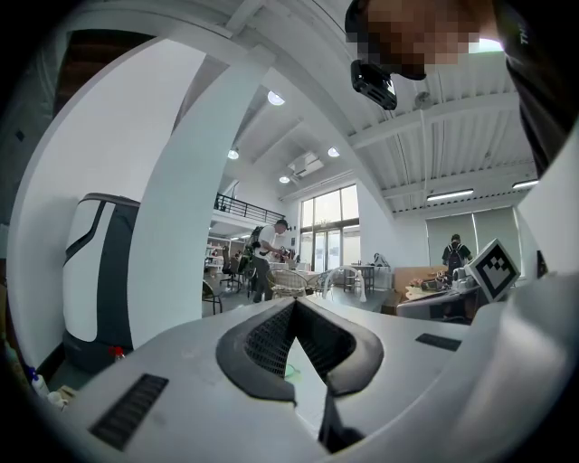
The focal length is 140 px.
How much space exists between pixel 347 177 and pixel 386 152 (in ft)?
11.747

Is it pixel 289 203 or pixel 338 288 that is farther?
pixel 289 203

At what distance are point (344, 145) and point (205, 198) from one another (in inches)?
71.81

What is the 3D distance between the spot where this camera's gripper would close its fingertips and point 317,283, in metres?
1.750

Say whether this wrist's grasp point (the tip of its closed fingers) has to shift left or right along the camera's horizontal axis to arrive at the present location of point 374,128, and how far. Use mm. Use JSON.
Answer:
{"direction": "right", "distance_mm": 1044}

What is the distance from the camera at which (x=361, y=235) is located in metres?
4.716

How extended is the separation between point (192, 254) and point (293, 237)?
257.54 inches

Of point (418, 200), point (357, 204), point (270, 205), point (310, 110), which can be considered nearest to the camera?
point (310, 110)

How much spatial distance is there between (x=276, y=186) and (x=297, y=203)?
1.469 m

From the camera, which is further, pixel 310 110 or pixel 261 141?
pixel 261 141

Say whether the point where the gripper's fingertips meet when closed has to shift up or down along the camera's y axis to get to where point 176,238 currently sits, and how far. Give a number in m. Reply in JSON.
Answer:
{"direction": "up", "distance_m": 0.031}

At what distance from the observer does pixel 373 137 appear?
137.4 cm

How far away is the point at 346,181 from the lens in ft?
17.543

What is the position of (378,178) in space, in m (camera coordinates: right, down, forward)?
(1.784, -1.062, 2.465)

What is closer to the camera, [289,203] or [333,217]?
[333,217]

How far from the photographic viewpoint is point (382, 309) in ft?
7.956

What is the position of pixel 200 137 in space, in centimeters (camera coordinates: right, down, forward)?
(-30.6, -31.0, 35.4)

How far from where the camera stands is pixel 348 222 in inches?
210.33

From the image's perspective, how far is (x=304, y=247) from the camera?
6544mm

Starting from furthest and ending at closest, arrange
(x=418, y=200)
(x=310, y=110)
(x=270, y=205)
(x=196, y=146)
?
(x=270, y=205)
(x=418, y=200)
(x=310, y=110)
(x=196, y=146)

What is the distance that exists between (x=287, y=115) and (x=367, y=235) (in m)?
5.017

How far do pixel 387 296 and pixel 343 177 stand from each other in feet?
14.779

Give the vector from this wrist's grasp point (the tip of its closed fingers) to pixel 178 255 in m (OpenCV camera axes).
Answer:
(-0.310, 0.015, 0.191)

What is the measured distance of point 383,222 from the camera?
4.223 m

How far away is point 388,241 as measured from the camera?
4.010m

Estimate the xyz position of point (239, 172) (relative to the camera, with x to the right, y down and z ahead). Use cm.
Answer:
(-244.9, -267.4, 584.7)

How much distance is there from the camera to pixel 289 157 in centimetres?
574.2
